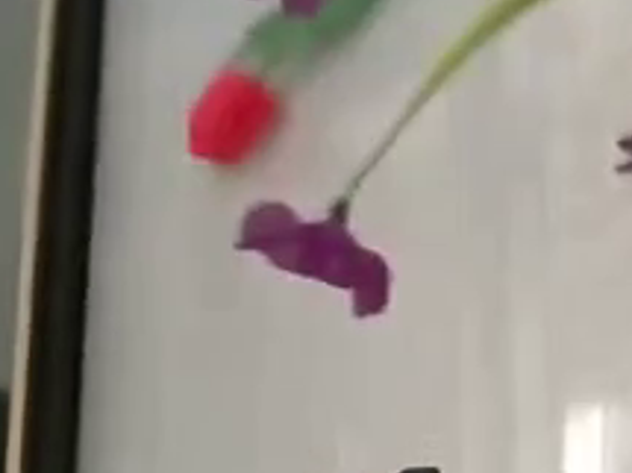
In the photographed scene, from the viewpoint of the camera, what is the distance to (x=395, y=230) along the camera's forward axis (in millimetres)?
447

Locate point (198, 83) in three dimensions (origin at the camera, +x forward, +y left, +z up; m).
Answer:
(0.516, 0.056, 0.076)

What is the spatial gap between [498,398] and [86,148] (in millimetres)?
259

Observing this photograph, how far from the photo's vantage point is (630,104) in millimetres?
411

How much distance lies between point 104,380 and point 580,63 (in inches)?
10.98

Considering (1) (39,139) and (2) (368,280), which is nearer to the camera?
(2) (368,280)

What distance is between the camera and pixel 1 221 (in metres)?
1.729

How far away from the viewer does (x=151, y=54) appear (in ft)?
1.753

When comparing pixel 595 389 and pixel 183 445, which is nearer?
pixel 595 389

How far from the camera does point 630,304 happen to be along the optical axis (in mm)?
390

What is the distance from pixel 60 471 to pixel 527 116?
0.284m

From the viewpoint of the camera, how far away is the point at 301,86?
1.603 ft

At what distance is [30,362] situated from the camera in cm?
50.2

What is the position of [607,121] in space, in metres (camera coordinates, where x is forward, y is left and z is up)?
(0.414, -0.129, 0.051)

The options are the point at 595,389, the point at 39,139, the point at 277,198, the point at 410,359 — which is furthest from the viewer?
the point at 39,139

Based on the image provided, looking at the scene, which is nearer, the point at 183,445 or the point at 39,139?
the point at 183,445

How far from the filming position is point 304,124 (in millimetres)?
483

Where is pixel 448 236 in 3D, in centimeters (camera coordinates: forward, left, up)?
(43.5, -6.1, 0.0)

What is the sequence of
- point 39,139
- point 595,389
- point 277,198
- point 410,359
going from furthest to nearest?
1. point 39,139
2. point 277,198
3. point 410,359
4. point 595,389

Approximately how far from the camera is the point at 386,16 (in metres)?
0.477

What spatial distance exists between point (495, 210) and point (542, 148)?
0.035 m

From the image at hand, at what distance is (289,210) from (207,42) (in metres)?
0.105

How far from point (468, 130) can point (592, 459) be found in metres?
0.161
